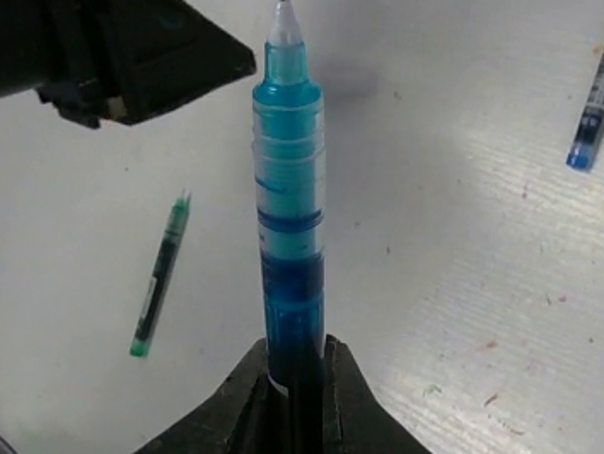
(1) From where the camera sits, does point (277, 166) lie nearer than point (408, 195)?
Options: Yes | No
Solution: Yes
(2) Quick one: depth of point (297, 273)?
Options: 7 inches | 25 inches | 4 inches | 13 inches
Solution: 4 inches
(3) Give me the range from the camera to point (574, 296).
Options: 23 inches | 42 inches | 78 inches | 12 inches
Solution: 12 inches
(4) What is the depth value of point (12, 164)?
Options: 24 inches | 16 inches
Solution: 24 inches
